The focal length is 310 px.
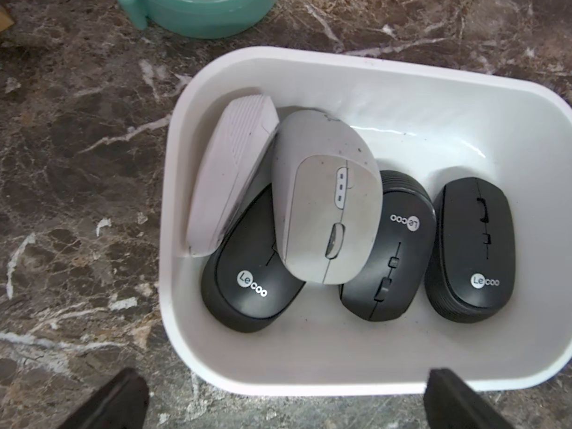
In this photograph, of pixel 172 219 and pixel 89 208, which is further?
pixel 89 208

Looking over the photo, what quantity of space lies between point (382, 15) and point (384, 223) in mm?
150

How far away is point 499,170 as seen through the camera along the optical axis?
23.5 cm

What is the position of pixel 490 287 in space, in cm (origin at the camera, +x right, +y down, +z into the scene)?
(13.8, 4.6, 21.4)

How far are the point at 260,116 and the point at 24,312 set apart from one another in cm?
19.0

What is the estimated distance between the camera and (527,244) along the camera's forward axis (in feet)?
0.72

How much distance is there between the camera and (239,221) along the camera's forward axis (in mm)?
197

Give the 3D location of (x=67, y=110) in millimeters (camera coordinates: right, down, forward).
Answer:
(-143, -64, 204)

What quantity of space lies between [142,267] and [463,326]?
0.23 meters

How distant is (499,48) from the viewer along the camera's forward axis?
0.814 feet

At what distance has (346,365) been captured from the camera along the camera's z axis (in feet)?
0.60

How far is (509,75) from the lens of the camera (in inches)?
9.82

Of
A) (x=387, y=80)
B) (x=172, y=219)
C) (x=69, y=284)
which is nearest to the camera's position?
(x=172, y=219)

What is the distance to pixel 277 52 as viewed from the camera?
6.19 inches

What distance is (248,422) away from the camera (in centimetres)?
22.2

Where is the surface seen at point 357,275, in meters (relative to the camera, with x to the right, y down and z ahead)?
(0.046, 0.037, 0.206)

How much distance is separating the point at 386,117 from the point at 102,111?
0.19 meters

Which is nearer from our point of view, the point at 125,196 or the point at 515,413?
the point at 125,196

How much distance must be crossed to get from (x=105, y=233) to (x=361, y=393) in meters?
0.18

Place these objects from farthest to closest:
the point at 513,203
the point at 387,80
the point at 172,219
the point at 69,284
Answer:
the point at 513,203, the point at 69,284, the point at 387,80, the point at 172,219

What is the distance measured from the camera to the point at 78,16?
20.4 centimetres

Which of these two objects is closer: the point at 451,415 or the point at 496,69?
the point at 451,415

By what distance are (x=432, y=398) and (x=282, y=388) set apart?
0.08m
